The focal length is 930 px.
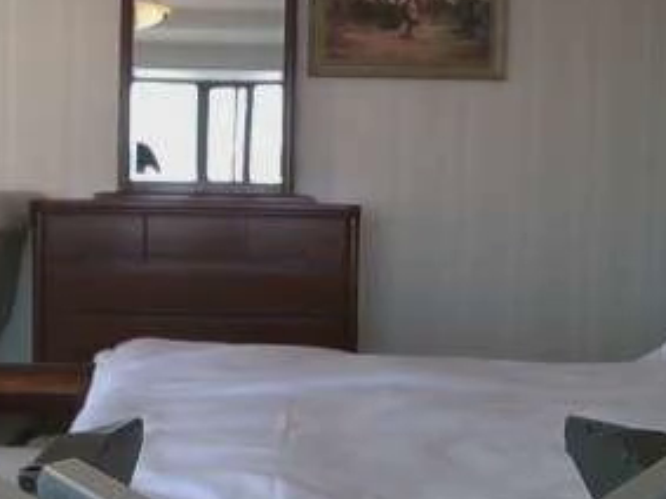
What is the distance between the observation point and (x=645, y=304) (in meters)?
3.840

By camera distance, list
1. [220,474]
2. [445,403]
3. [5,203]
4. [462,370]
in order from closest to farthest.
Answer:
[220,474] → [445,403] → [462,370] → [5,203]

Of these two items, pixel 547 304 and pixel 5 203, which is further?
pixel 547 304

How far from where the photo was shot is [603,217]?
3.808 m

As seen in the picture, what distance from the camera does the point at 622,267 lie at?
3.825 m

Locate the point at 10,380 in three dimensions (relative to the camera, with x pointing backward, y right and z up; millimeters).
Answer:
(-1742, -611, -247)

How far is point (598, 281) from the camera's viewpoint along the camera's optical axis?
3.824 meters

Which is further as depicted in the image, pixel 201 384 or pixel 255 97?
pixel 255 97

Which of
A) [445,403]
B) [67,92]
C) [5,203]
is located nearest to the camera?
[445,403]

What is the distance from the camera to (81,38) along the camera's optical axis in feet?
11.941

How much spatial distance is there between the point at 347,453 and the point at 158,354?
2.194 feet

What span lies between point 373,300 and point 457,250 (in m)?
0.398

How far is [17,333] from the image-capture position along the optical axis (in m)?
3.589

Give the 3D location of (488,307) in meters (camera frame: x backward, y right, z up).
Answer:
(-3.805, 0.633, -0.232)

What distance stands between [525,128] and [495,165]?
197mm

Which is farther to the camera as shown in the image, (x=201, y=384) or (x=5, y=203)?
(x=5, y=203)

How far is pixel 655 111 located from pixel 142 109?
207.3cm

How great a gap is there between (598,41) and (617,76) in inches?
6.40

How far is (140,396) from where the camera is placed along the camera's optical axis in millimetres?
1409

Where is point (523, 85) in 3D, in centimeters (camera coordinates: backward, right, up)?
(-375.3, 77.1, 66.5)

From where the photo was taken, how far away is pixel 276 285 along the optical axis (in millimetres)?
3257

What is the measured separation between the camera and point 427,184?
12.329ft

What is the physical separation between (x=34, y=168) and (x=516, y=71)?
6.494ft
